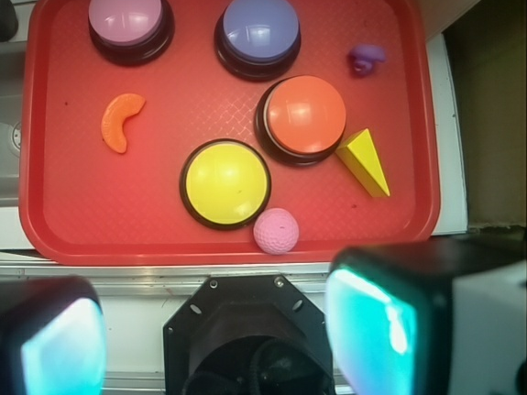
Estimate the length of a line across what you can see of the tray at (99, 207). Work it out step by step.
Physical size ~ 41.6 cm
Opposite edges: (23, 118), (432, 111)
Size in pixels = sqrt((432 - 23)**2 + (118 - 111)**2) = 409 px
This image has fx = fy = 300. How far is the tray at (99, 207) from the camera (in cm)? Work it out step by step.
Depth = focal length * physical size / size in pixels = 300 * 41.6 / 409 = 30.5 cm
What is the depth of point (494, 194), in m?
0.289
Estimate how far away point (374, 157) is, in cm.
27.1
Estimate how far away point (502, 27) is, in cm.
25.8
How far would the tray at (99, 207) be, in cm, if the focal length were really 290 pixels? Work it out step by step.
Depth = focal length * physical size / size in pixels = 290 * 41.6 / 409 = 29.5 cm
